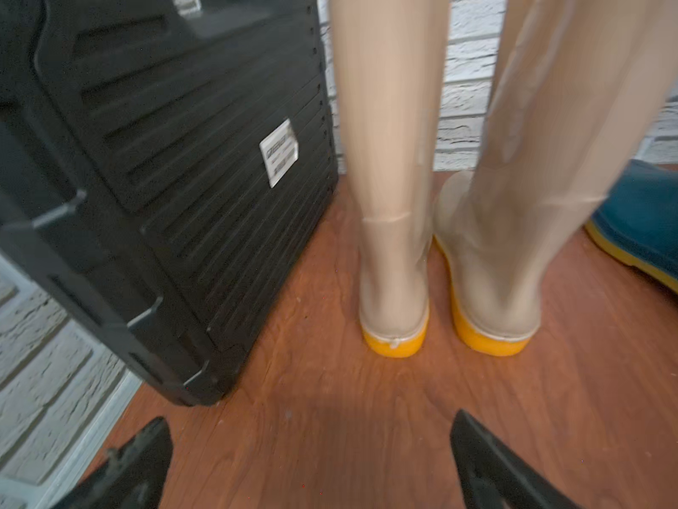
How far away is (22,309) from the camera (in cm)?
23.2

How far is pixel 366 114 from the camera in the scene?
0.11 meters

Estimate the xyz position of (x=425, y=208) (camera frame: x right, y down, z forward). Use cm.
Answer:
(5.2, -2.6, 18.2)

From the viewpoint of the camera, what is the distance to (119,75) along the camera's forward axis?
125mm

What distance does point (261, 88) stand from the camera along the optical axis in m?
0.24

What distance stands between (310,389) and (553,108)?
229 mm

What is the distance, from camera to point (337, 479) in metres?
0.20

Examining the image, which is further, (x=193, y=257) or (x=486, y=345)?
(x=486, y=345)

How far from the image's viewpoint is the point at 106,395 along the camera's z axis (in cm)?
30.2

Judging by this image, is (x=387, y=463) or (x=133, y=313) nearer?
(x=133, y=313)

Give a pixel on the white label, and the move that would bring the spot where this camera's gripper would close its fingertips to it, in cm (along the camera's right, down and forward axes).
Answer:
(279,152), offset (-5.1, -14.6, 18.5)

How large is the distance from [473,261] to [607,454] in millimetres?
139

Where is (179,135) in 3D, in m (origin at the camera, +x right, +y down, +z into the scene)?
(-0.094, -0.065, 0.161)

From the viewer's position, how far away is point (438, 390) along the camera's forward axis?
9.21 inches

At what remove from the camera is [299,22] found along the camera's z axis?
29.2 cm

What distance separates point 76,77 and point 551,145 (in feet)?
0.66

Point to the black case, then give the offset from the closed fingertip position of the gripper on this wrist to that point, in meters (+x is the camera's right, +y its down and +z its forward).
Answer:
(185, 132), offset (-0.084, -0.121, 0.071)

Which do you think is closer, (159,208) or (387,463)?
(159,208)

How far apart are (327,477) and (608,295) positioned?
29.4 cm
